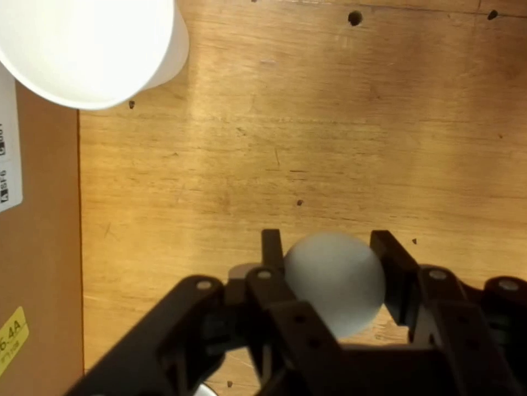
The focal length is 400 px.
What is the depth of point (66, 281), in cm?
30.0
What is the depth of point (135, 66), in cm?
19.2
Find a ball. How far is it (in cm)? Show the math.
Pixel: (334, 273)
Endpoints: (301, 239), (376, 315)
Size in the image = √((376 − 301)² + (315 − 239)²) = 107 px
Real size ≈ 3.8 cm
Depth = focal length × real size / size in the image = 400 × 3.8 / 107 = 14.2 cm
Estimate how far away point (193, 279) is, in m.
0.119
